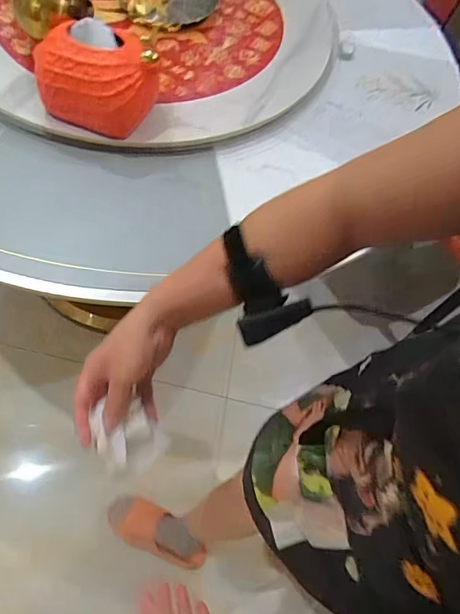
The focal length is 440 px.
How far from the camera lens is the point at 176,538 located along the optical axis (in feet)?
3.457

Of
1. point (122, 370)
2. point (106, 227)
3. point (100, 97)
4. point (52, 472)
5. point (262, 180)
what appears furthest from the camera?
point (52, 472)

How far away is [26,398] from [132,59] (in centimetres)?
94.2

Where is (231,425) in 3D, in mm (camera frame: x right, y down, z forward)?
(-17, 352, 1310)

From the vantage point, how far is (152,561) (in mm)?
1060

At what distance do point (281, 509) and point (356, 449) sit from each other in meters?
0.272

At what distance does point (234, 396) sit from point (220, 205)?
773 millimetres

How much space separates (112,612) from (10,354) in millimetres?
741

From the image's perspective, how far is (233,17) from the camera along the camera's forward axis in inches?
35.67

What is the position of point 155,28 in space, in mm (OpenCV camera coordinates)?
(-157, -542, 849)

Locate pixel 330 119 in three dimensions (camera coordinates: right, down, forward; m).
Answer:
(0.161, -0.331, 0.831)

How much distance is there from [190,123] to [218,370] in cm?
79.6

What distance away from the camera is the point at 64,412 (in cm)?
115.4

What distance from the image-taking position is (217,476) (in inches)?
47.60

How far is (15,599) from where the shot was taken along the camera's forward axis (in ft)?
3.068

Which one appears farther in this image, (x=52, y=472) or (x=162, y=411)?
(x=162, y=411)

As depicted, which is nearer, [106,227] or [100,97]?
[100,97]

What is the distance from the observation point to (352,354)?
4.268 ft

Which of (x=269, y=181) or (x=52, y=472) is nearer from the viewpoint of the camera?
(x=269, y=181)

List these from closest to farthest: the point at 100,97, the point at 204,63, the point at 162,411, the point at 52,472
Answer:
the point at 100,97 → the point at 204,63 → the point at 52,472 → the point at 162,411

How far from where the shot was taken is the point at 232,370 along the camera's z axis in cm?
136.4

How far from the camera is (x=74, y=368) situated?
1.234m

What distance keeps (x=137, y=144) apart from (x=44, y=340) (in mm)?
814
